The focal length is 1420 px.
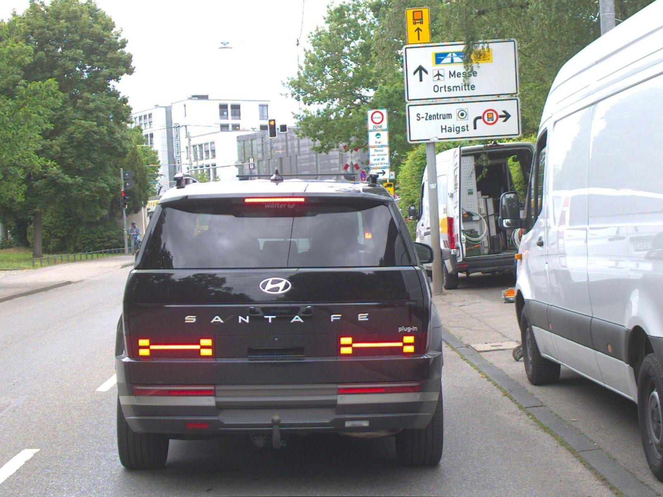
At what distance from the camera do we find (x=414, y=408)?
7.47 metres

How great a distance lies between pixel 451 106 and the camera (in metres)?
25.1

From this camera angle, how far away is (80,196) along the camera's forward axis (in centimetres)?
6342

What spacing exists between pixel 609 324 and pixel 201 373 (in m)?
2.80

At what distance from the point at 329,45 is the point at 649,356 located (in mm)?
58343

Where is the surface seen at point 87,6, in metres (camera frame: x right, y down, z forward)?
(-10.56, -10.39, 61.28)

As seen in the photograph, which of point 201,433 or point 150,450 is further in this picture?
point 150,450

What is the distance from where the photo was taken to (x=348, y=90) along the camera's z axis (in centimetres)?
6680

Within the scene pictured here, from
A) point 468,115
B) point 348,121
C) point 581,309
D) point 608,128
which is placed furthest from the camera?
point 348,121

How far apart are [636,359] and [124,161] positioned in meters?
66.1

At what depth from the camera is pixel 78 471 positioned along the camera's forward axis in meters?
8.43

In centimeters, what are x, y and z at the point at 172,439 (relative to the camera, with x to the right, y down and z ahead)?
(-85, 102, 761)

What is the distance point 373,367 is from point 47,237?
69.5m

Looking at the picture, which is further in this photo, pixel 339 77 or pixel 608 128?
pixel 339 77

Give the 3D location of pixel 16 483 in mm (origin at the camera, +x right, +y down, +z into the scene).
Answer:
(-1779, 1324, 8024)

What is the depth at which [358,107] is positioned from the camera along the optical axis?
64.4m

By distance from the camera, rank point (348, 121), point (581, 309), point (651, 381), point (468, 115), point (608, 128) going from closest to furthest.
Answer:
point (651, 381) < point (608, 128) < point (581, 309) < point (468, 115) < point (348, 121)

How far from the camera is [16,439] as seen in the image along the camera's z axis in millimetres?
9708

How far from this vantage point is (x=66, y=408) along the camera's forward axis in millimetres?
11209

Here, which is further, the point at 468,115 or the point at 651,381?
the point at 468,115

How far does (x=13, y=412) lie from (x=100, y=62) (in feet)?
169

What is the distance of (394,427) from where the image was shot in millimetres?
7366

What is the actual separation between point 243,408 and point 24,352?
9655 millimetres
